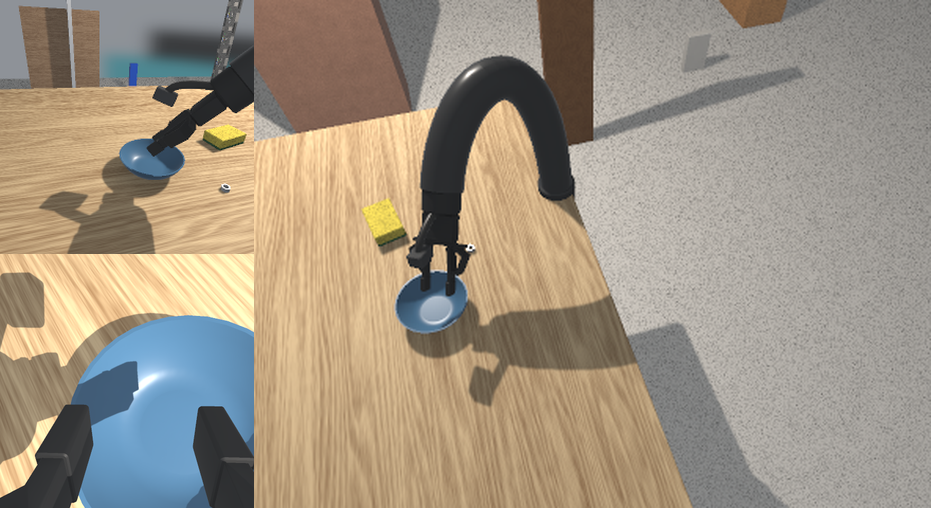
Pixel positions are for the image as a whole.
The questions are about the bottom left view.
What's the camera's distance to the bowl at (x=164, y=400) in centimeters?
Roughly 16.0 cm.
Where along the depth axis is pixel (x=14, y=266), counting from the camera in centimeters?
Roughly 23.0 cm.
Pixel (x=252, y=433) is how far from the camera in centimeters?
Roughly 14.0 cm.
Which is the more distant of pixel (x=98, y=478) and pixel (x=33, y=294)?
Pixel (x=33, y=294).
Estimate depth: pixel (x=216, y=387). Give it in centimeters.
Roughly 15.5 cm.
